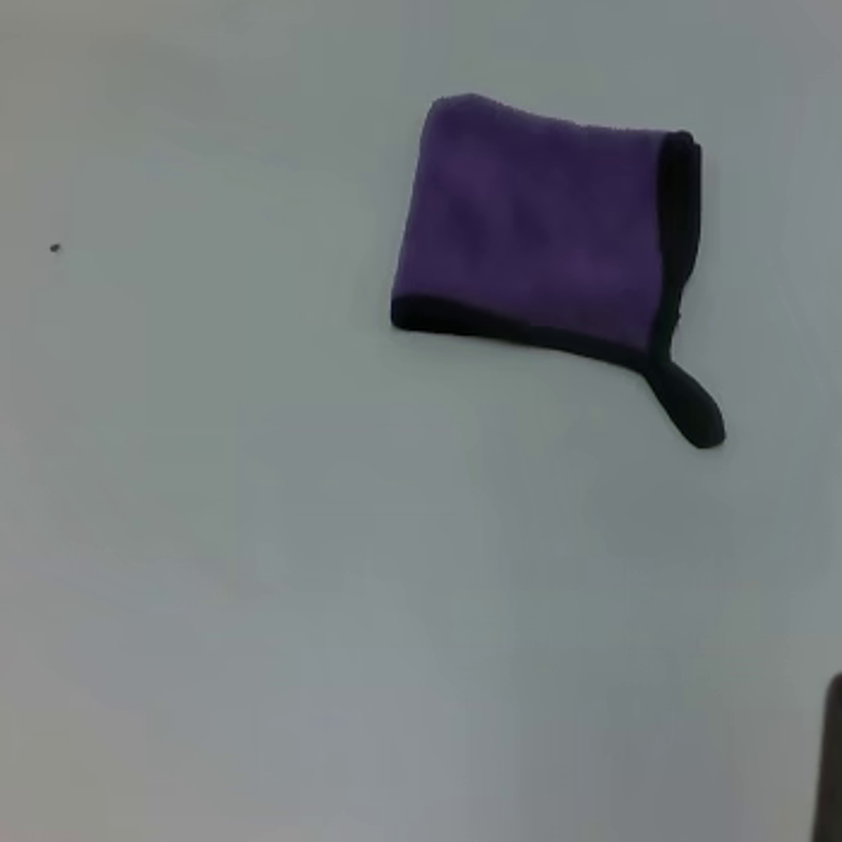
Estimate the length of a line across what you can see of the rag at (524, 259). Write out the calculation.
Physical size ≈ 11.1 cm
Edges: (404, 238), (682, 288)
Size in the image = √((682 − 404)² + (288 − 238)²) = 282 px
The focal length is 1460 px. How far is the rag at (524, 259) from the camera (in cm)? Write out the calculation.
Distance from the camera = focal length × physical size ÷ size in the image = 1460 × 11.1 ÷ 282 = 57.5 cm
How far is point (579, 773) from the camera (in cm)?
47.1
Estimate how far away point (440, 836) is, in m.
0.459
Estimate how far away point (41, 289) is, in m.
0.579
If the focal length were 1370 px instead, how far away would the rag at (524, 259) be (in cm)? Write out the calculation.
Distance from the camera = focal length × physical size ÷ size in the image = 1370 × 11.1 ÷ 282 = 53.9 cm
